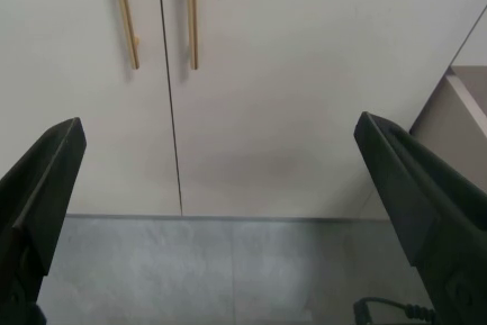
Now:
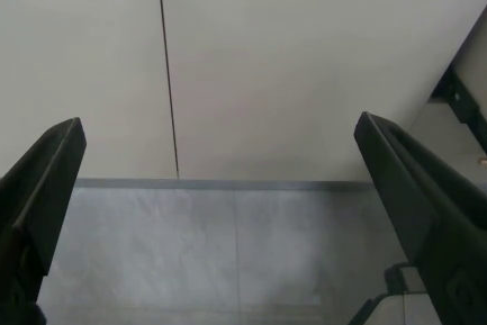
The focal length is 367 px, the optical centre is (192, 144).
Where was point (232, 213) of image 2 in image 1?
[229, 242]
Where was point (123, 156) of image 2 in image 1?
[134, 198]
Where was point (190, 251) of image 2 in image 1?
[192, 278]
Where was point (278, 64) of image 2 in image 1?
[266, 133]
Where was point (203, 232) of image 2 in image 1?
[203, 260]
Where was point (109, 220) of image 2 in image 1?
[121, 250]
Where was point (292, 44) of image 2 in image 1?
[278, 119]
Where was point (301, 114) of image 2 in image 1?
[288, 168]
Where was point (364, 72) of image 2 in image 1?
[339, 138]
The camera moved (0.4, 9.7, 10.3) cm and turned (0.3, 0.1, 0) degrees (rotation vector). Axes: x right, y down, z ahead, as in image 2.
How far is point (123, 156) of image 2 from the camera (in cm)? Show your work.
Same point in image 1: (134, 198)
Lens distortion: small
Without the rotation = (134, 198) rotated by (-0.3, -0.1, 0) degrees = (133, 200)
Disparity in y = 200 − 156 = 44 px
Pixels from centre = 200 − 144 = 56 px
Depth = (focal length × move down − pixels from centre × move ahead) ÷ disparity = (367 × 9.7 − 56 × 10.3) ÷ 44 = (3559.9 − 576.8) ÷ 44 = 2983.1 ÷ 44 = 67.8 cm
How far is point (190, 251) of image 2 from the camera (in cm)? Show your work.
Same point in image 1: (192, 278)
Lens distortion: small
Without the rotation = (192, 278) rotated by (-0.3, -0.1, 0) degrees = (191, 280)
Disparity in y = 280 − 251 = 29 px
Pixels from centre = 280 − 144 = 136 px
Depth = (focal length × move down − pixels from centre × move ahead) ÷ disparity = (367 × 9.7 − 136 × 10.3) ÷ 29 = (3559.9 − 1400.8) ÷ 29 = 2159.1 ÷ 29 = 74.5 cm
